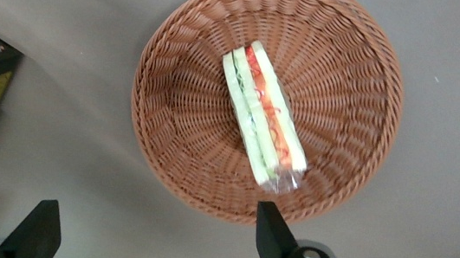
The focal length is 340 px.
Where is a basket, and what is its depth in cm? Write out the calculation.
Position in the image: (340, 51)
Edge pixels: (131, 105), (402, 93)
Apparent size = √((402 - 131)² + (105 - 93)²) = 271 px
True size ≈ 29.2 cm
Depth = focal length × true size / apparent size = 340 × 29.2 / 271 = 36.6 cm
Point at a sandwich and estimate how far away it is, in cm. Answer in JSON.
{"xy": [263, 118], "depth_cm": 33.3}
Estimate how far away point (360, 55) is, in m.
0.363
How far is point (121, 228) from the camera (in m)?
0.503
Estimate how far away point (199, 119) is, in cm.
42.2
